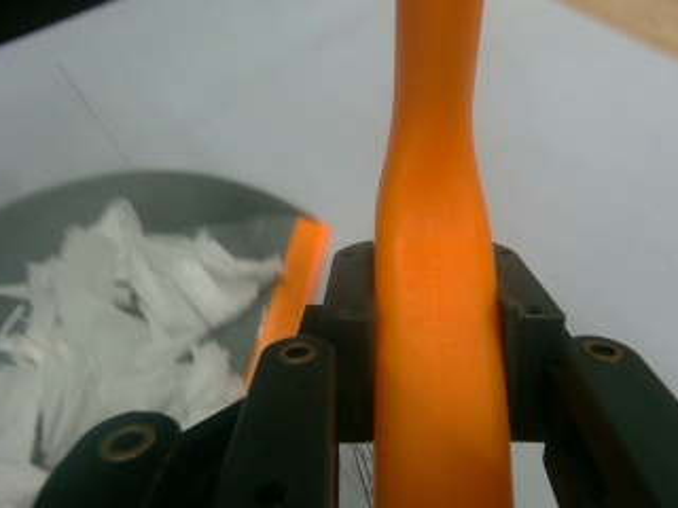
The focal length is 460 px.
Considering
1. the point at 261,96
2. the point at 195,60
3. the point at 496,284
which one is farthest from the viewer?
the point at 195,60

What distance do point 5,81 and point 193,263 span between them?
217 millimetres

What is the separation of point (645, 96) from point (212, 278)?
261mm

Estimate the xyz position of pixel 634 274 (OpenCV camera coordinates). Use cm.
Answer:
(13.5, 0.9, 19.9)

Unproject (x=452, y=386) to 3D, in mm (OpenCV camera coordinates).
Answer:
(19, 22, 74)

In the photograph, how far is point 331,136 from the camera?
0.867 ft

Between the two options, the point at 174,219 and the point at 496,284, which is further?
the point at 174,219

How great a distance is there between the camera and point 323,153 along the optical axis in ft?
0.85

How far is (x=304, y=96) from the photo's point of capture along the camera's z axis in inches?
11.18

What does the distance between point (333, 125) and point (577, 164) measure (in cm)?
13.7

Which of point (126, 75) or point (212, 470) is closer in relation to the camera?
point (212, 470)

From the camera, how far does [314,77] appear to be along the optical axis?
0.958 feet

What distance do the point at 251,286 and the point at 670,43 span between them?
1.097 feet

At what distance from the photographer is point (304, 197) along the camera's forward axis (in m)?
0.24

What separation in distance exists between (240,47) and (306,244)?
0.556 ft

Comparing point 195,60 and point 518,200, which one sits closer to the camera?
point 518,200

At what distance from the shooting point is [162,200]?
0.25m

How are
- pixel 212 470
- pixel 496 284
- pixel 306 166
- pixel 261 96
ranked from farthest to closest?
pixel 261 96
pixel 306 166
pixel 496 284
pixel 212 470

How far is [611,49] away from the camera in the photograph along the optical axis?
10.90 inches

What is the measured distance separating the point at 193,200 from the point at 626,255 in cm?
21.7

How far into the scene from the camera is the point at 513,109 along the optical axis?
26.0cm

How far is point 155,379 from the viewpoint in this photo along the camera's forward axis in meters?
0.20

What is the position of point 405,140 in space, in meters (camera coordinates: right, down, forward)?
(0.015, -0.024, 0.099)
